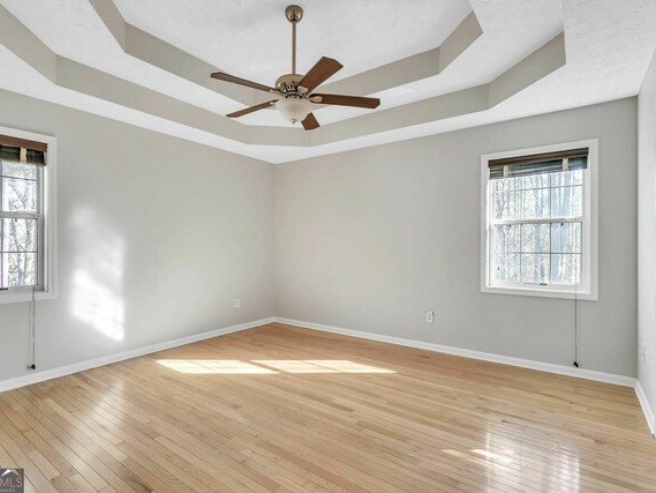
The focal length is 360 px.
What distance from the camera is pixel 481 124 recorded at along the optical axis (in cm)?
395

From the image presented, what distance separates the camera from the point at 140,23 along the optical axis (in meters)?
2.74

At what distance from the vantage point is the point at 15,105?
3.08 meters

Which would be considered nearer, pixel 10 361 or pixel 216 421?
pixel 216 421

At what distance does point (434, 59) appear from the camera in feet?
10.6

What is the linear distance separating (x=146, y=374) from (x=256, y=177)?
3.10 meters

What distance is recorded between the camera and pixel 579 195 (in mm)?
3547

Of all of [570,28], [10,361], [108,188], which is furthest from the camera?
[108,188]

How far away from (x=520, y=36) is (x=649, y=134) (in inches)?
45.4

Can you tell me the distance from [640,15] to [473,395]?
8.97ft

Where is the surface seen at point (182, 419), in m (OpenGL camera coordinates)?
(-1.03, -1.23, -2.57)

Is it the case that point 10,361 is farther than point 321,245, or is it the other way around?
point 321,245

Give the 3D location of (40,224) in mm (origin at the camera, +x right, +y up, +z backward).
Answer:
(-2640, 201, -3292)

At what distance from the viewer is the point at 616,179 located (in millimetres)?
3313

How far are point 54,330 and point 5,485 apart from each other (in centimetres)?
175

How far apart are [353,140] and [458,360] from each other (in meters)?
2.82

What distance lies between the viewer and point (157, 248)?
165 inches

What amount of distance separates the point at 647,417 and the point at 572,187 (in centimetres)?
202

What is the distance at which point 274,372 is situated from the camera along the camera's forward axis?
3.58 m

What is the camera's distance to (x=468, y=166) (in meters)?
4.09

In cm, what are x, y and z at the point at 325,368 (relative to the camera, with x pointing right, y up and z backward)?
(-3, -123, -369)

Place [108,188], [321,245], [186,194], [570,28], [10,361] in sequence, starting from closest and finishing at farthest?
[570,28]
[10,361]
[108,188]
[186,194]
[321,245]

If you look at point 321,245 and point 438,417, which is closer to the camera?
point 438,417
